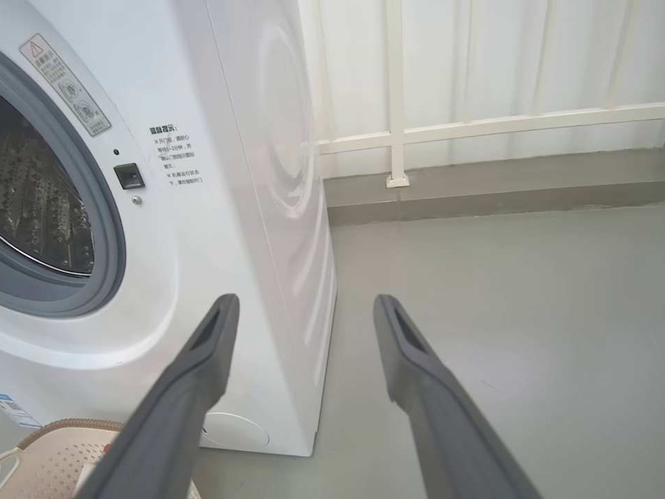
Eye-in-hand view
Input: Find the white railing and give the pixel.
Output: (517, 120)
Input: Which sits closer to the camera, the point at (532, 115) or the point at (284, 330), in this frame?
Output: It looks like the point at (284, 330) is nearer.
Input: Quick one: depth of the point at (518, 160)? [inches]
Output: It's about 50.9 inches away.
